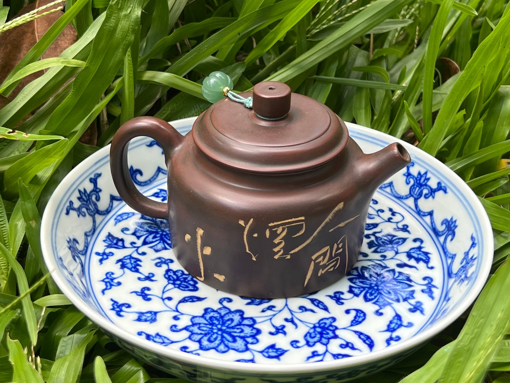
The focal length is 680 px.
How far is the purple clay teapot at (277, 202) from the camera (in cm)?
25.8
